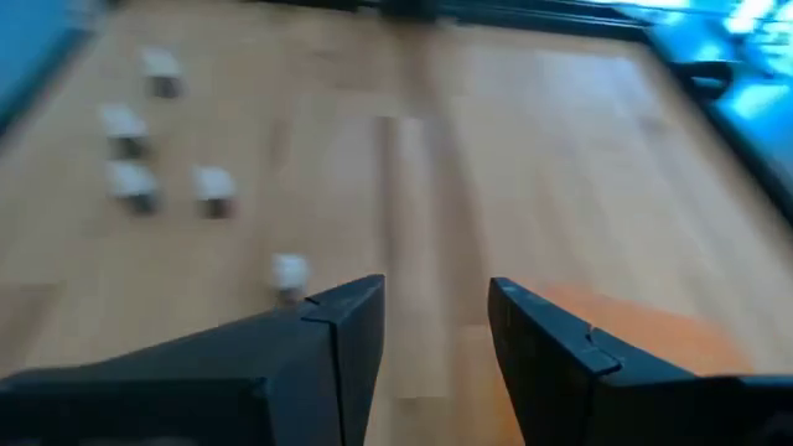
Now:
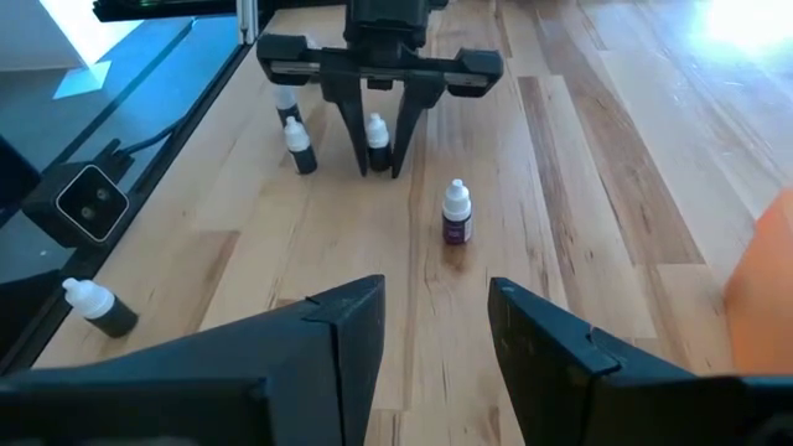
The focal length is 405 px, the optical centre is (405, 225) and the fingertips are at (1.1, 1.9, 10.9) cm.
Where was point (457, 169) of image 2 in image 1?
[299, 218]
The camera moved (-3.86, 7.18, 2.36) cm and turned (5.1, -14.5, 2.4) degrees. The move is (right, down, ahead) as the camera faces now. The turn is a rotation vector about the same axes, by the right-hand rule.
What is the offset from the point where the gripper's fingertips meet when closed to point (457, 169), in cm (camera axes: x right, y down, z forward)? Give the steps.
In image 1: (299, 218)
Lens distortion: small
With the camera's turn undone = (299, 218) rotated by (-5.1, 14.5, -2.4) degrees = (404, 256)
Disparity in y = 256 - 169 = 87 px
Pixels from centre = 256 - 225 = 31 px
Depth = (focal length · move down - pixels from centre · move ahead) / disparity = (405 · 7.18 - 31 · 2.36) / 87 = (2907.9 - 73.16) / 87 = 2834.74 / 87 = 32.6 cm
Right of the camera = (x - centre x) · depth / focal length = (457 - 405) · 32.6 / 405 = 4.2 cm
Down from the camera = (y - centre y) · depth / focal length = (169 - 225) · 32.6 / 405 = -4.5 cm
Offset = (right, down, depth) - fingertips = (4.2, -4.5, 32.6) - (1.1, 1.9, 10.9) = (3.1, -6.4, 21.7) cm
Would the fingertips close on that exact spot? no
